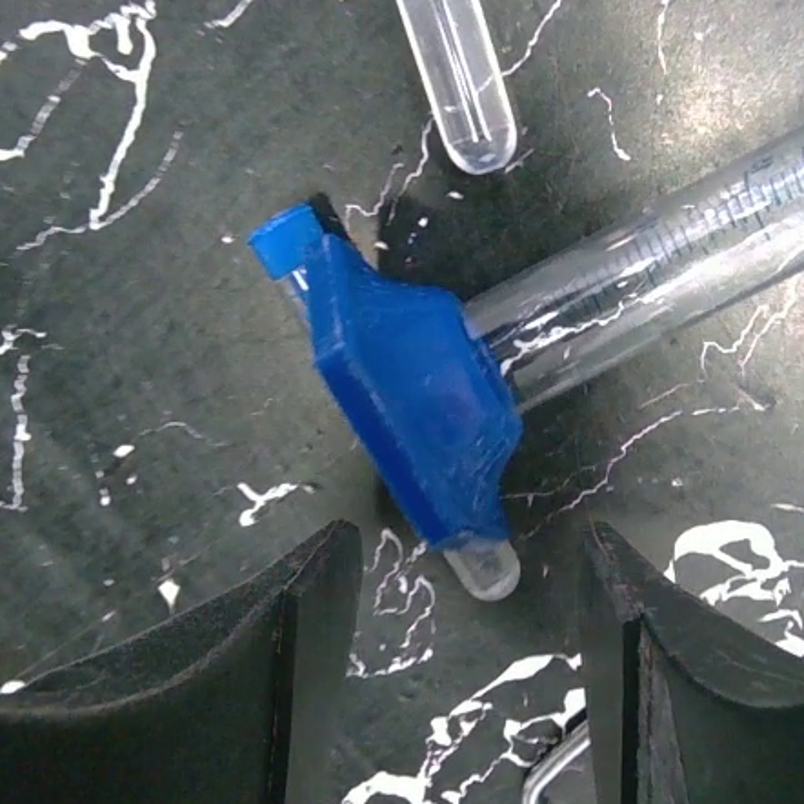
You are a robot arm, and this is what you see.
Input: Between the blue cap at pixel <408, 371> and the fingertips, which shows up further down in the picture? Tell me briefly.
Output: The fingertips are further down in the picture.
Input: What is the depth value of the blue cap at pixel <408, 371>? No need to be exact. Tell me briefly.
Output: 11 cm.
